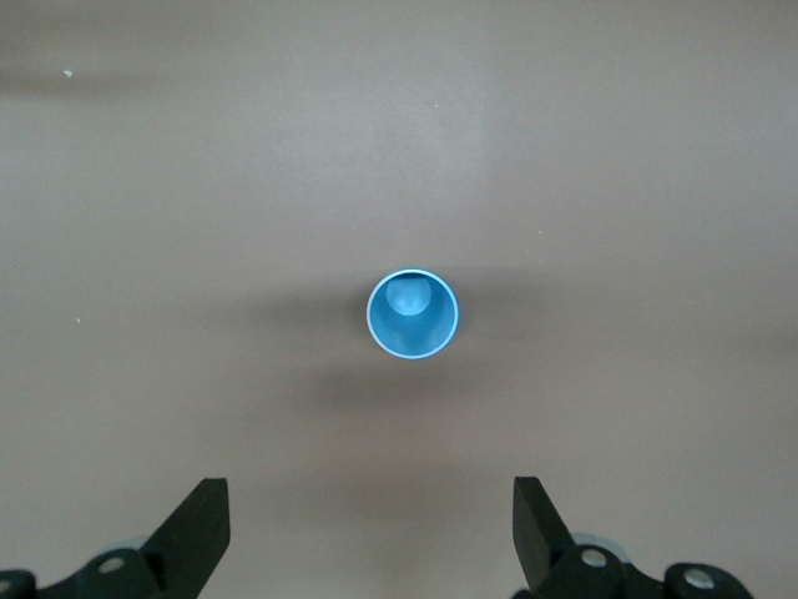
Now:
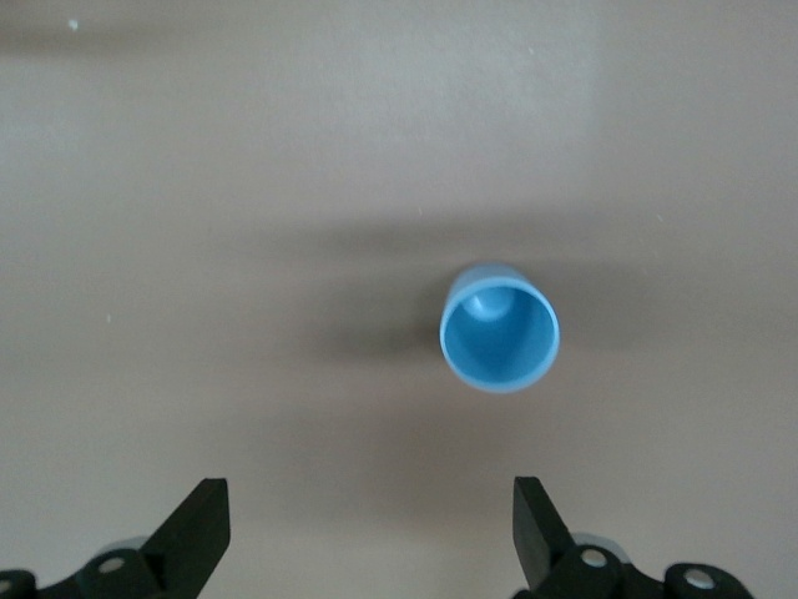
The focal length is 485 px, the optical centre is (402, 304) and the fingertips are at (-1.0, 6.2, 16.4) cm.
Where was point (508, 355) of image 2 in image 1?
[424, 333]
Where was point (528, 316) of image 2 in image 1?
[440, 306]
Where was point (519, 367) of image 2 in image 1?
[432, 341]
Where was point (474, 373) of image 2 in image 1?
[396, 348]
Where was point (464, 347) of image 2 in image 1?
[389, 331]
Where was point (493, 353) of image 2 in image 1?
[413, 334]
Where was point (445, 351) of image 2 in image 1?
[372, 326]
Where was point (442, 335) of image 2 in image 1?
[369, 313]
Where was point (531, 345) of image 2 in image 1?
[442, 325]
